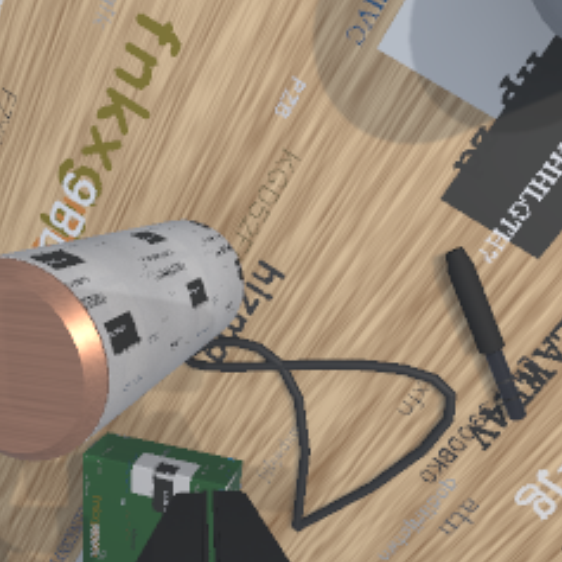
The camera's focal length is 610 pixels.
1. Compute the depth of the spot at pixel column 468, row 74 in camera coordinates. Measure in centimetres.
23.9 cm.
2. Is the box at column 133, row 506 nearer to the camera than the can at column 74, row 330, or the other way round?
The can.
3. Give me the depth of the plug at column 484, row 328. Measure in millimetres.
240 mm.
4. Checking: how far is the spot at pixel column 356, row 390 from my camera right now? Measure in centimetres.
26.3 cm.
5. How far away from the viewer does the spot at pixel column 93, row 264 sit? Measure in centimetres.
15.8 cm.
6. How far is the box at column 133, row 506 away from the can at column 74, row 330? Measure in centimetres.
15.8 cm.
